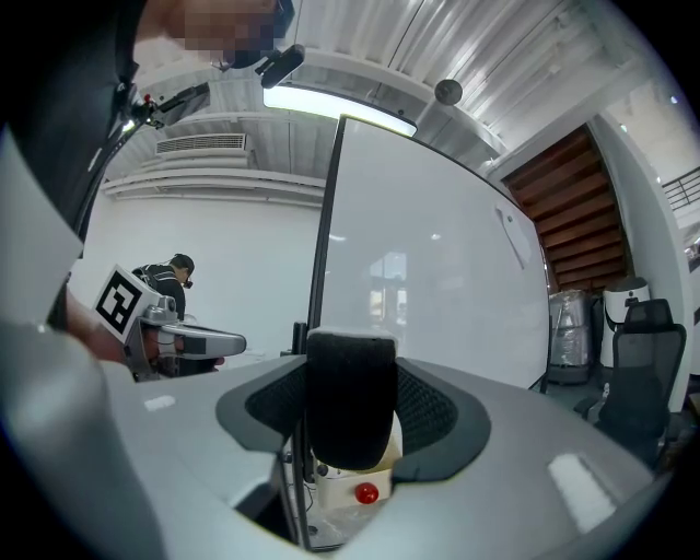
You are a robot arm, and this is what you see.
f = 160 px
Does the eraser at pixel 351,399 appear closer to the camera than the whiteboard at pixel 438,263 in this picture? -> Yes
Does point 323,234 appear closer to the camera than point 295,244 in this picture? -> Yes
Does point 310,144 appear closer to the camera than point 467,176 in this picture? -> No
